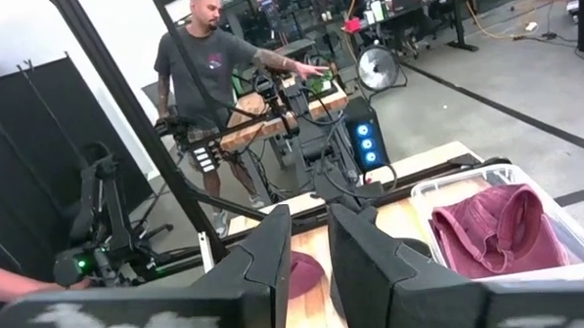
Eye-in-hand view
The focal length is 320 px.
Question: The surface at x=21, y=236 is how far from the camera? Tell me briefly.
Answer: 2.32 m, roughly.

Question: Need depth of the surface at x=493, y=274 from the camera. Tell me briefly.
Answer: The depth is 0.50 m.

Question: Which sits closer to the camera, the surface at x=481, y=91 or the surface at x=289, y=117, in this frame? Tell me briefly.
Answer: The surface at x=289, y=117, by the look of it.

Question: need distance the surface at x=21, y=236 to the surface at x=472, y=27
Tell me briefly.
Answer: They're about 5.70 m apart.

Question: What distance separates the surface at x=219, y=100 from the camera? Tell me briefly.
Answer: The depth is 2.01 m.

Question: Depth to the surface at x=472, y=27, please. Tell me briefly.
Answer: 4.58 m.

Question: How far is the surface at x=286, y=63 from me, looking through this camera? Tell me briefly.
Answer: The camera is 1.94 m from the surface at x=286, y=63.

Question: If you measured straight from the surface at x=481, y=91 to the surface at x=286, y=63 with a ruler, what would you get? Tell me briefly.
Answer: roughly 2.16 m

